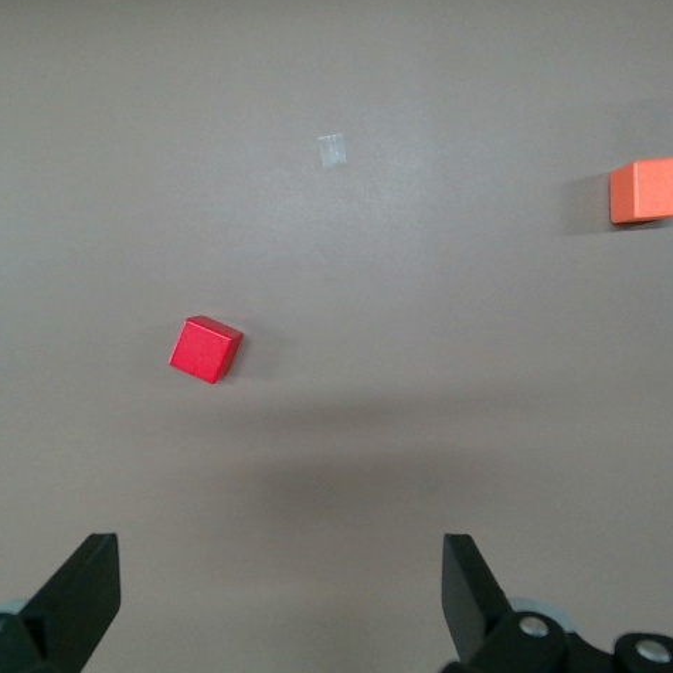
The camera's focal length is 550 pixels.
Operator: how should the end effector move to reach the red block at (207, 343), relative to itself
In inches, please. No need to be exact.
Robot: left 4 in; up 1 in; forward 14 in
